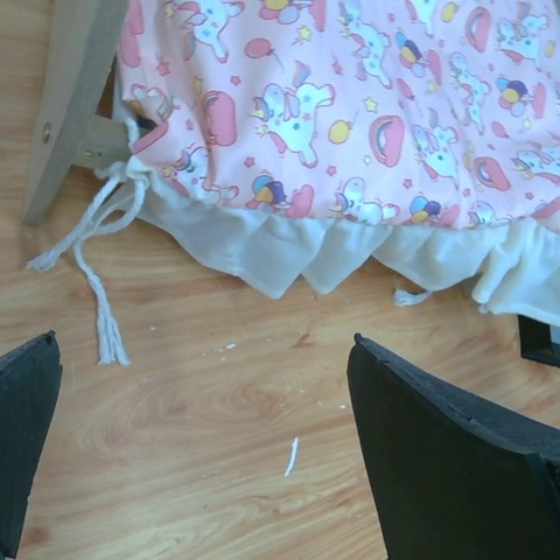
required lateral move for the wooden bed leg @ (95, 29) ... left
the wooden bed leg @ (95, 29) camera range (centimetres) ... 20.5
